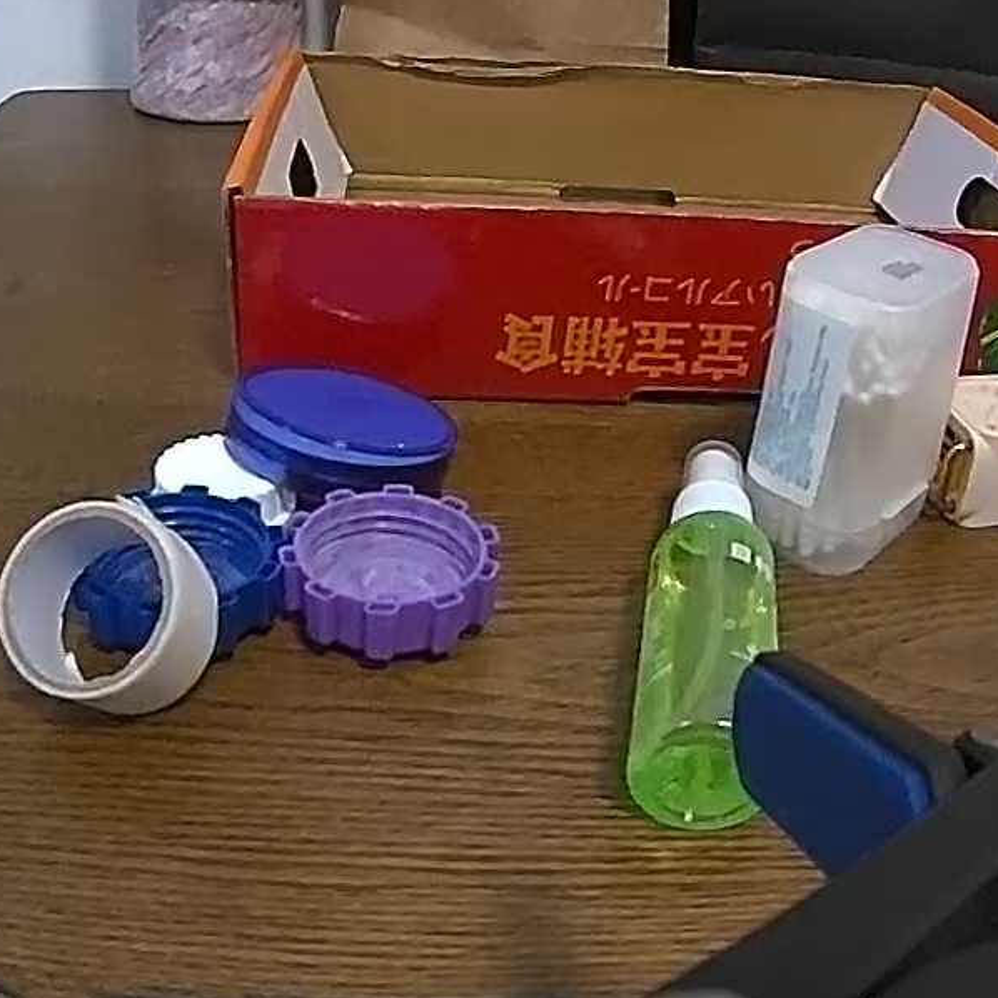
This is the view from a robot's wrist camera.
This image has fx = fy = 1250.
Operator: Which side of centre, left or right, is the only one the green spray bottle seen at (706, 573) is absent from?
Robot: Left.
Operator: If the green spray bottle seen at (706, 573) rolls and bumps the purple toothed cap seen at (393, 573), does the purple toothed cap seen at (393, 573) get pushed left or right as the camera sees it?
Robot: Left.
